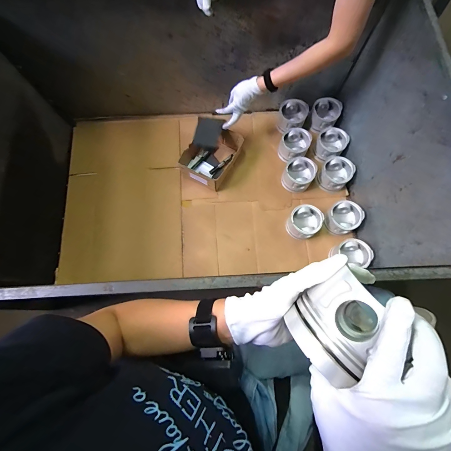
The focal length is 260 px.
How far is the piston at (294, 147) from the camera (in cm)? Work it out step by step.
Endpoints: (289, 129), (289, 160)
Actual size ~ 11.9 cm
Size in the image = 160 - 129 = 31 px
Distance from the camera = focal length * actual size / size in the image = 260 * 11.9 / 31 = 99.8 cm
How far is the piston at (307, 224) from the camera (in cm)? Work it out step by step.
Endpoints: (286, 221), (323, 221)
Actual size ~ 12.8 cm
Size in the image = 323 - 286 = 37 px
Distance from the camera = focal length * actual size / size in the image = 260 * 12.8 / 37 = 89.9 cm
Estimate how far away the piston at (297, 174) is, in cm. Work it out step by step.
Endpoints: (282, 174), (316, 174)
Actual size ~ 12.4 cm
Size in the image = 316 - 282 = 34 px
Distance from the camera = focal length * actual size / size in the image = 260 * 12.4 / 34 = 94.8 cm
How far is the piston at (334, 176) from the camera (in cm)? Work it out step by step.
Endpoints: (317, 173), (355, 173)
Actual size ~ 13.4 cm
Size in the image = 355 - 317 = 38 px
Distance from the camera = focal length * actual size / size in the image = 260 * 13.4 / 38 = 91.7 cm
